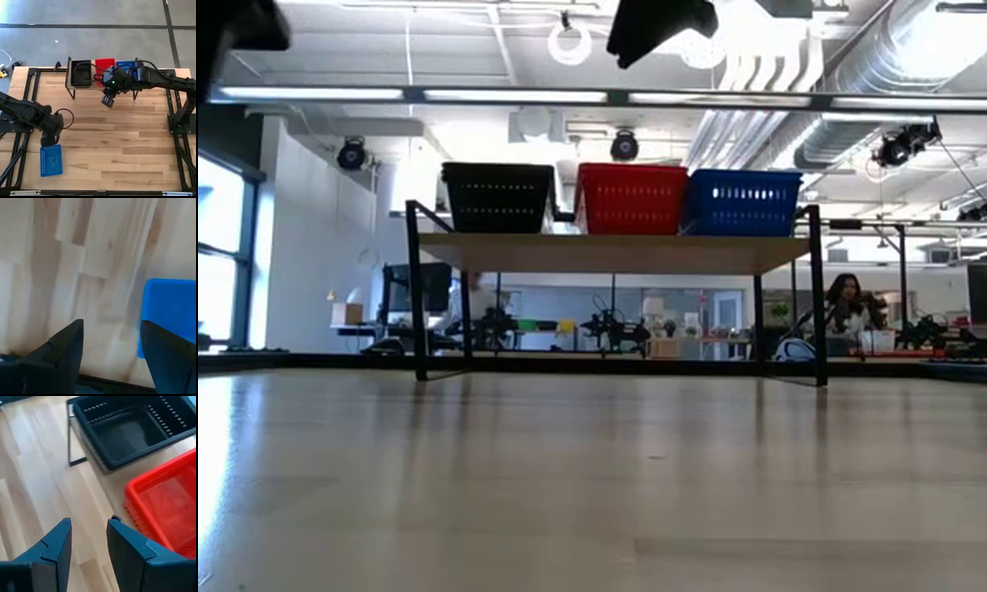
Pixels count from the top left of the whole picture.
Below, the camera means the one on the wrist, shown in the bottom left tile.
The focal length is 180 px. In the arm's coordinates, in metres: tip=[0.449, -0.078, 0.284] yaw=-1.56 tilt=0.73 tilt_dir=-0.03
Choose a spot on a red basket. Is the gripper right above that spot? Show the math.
Red basket: at (184, 505)
Going straight down, the gripper lands at: (74, 552)
Gap right in the picture ≈ 0.165 m
Gap up in the picture ≈ 0.059 m
Picture right, in the arm's axes = (cos(yaw), sin(yaw)) = (cos(-1.56), sin(-1.56)) = (0.011, -1.000)
Picture up, in the arm's axes = (-sin(yaw), cos(yaw)) = (1.000, 0.011)
Move = gap right · picture right + gap up · picture up = 0.165 · (0.011, -1.000) + 0.059 · (1.000, 0.011) = (0.061, -0.164) m
Goal = tip + move = (0.449, -0.078) + (0.061, -0.164) = (0.510, -0.242) m
Length of the move = √(0.061² + (-0.164)²) = 0.175 m
Lined up (within 0.02 m)? 0.175 ≥ 0.02, so no
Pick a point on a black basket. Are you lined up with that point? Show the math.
Black basket: at (135, 425)
Going straight down, the gripper lands at: (74, 552)
Gap right in the picture ≈ 0.102 m
Gap up in the picture ≈ 0.202 m
Picture right, in the arm's axes = (cos(yaw), sin(yaw)) = (cos(-1.56), sin(-1.56)) = (0.011, -1.000)
Picture up, in the arm's axes = (-sin(yaw), cos(yaw)) = (1.000, 0.011)
Move = gap right · picture right + gap up · picture up = 0.102 · (0.011, -1.000) + 0.202 · (1.000, 0.011) = (0.203, -0.100) m
Goal = tip + move = (0.449, -0.078) + (0.203, -0.100) = (0.652, -0.178) m
Length of the move = √(0.203² + (-0.100)²) = 0.226 m
Lined up (within 0.02 m)? 0.226 ≥ 0.02, so no
